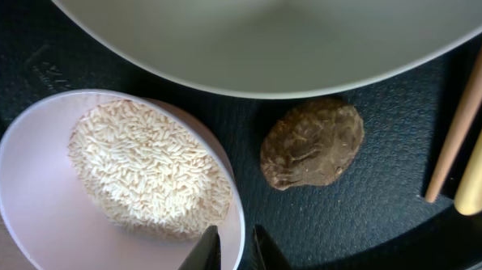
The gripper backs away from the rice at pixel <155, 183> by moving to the right.
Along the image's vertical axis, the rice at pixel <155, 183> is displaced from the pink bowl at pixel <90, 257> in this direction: up.
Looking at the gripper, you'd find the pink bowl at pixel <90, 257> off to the left in this shot.
